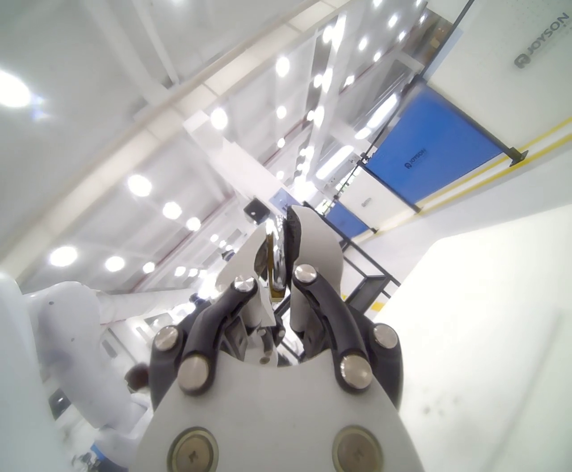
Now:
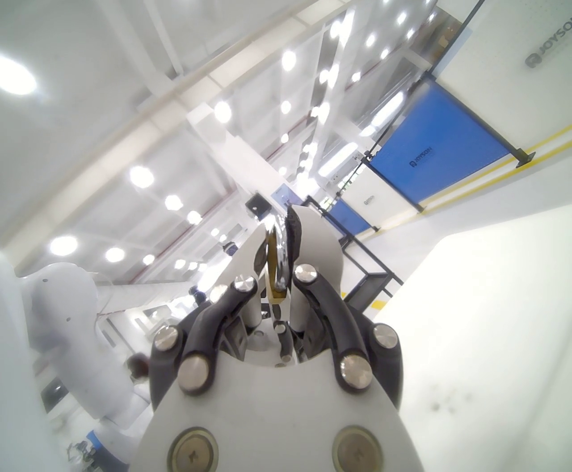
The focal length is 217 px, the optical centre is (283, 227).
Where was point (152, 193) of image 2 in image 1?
[150, 201]
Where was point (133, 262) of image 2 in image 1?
[133, 270]
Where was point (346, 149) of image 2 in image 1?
[342, 152]
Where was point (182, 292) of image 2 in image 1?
[182, 299]
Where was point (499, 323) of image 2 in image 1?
[487, 327]
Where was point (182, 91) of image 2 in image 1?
[178, 100]
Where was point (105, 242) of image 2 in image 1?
[104, 251]
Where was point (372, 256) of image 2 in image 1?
[370, 259]
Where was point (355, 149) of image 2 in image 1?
[351, 151]
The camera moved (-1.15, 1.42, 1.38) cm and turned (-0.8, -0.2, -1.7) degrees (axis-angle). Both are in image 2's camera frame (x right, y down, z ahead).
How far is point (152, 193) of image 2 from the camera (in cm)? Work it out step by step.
In image 1: (150, 201)
Lens distortion: small
Corrected for the turn = (150, 201) rotated by (0.8, 0.2, 1.7) degrees = (152, 194)
Shift in y = 194 − 193 = 1 px, too small to triangulate
Estimated depth ≈ 352.9 cm
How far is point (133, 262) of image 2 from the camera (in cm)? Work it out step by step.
In image 1: (133, 270)
Lens distortion: small
Corrected for the turn = (133, 270) rotated by (0.8, 0.2, 1.7) degrees = (133, 262)
Shift in x = 133 − 133 = 0 px, too small to triangulate
Estimated depth ≈ 446.2 cm
